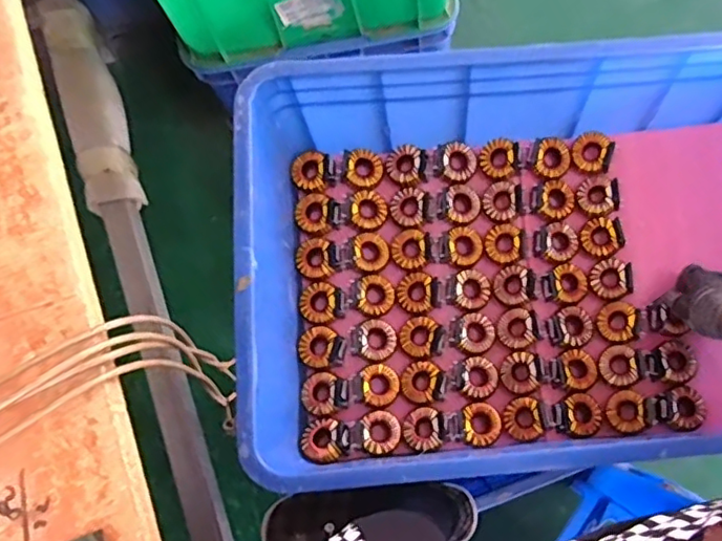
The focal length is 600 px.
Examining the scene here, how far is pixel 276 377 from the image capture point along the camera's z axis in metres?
0.62

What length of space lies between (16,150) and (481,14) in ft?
3.28

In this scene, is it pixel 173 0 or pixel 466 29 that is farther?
pixel 466 29

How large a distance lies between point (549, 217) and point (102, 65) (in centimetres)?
72.0

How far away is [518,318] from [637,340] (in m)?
0.14

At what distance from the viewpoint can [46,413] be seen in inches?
11.53

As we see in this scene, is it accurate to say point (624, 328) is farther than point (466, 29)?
No

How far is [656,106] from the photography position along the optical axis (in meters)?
0.69

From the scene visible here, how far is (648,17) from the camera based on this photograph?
116.3 centimetres

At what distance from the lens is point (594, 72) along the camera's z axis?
620 mm

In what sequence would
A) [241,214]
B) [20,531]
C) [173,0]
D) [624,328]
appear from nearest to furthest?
[20,531], [241,214], [624,328], [173,0]

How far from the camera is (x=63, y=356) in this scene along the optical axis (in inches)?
11.74

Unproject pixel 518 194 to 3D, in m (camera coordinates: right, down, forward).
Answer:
(0.190, -0.089, 0.711)

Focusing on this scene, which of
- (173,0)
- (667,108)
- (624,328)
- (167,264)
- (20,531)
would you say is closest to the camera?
(20,531)

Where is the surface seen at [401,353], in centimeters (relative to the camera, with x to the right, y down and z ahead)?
(4.9, 9.7, 69.2)

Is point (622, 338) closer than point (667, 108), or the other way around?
point (622, 338)

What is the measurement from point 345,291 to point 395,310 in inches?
2.43

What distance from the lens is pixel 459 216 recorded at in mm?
721

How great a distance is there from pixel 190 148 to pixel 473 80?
63.3 centimetres

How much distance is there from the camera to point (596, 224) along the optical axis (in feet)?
2.29

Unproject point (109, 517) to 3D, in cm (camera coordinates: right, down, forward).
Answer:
(-10.9, 11.0, 27.7)

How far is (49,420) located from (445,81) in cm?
49.2

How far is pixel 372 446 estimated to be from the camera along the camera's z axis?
0.65m
